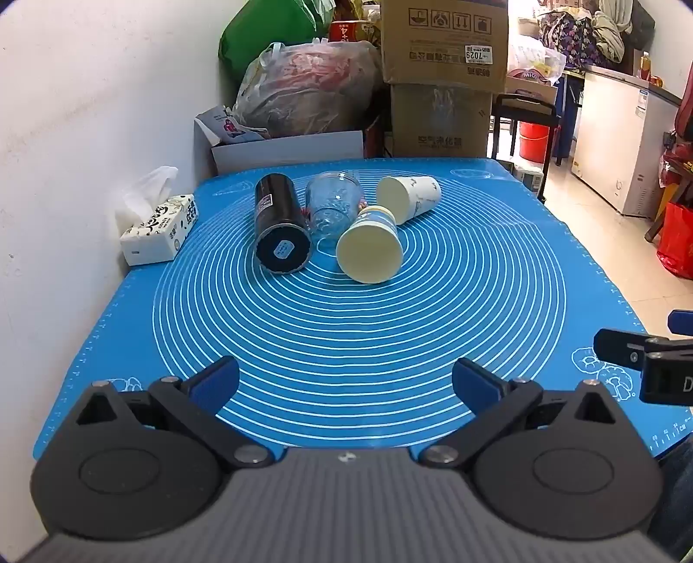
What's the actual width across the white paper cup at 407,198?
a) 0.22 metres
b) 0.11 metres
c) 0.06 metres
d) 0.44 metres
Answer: c)
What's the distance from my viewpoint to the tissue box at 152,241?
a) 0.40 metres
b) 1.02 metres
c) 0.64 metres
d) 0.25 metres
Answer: a)
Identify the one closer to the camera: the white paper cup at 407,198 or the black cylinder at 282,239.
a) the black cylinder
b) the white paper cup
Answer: a)
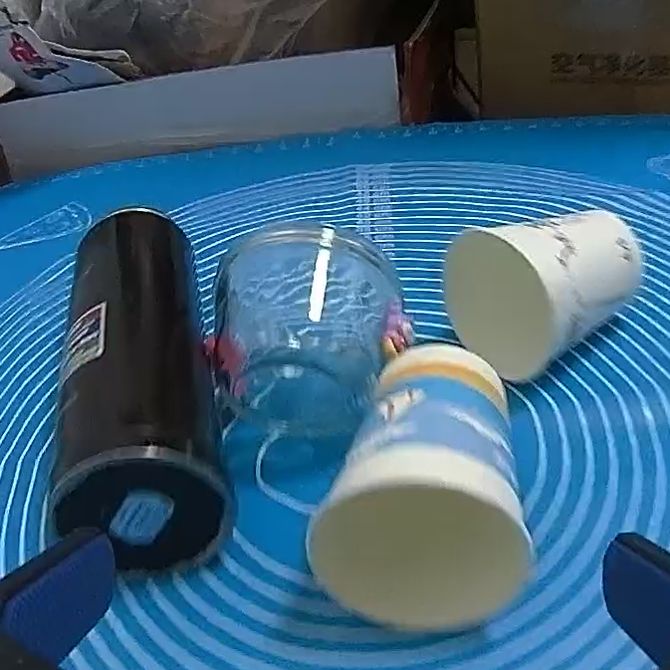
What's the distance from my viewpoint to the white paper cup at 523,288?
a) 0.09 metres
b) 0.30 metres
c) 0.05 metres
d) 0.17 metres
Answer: b)
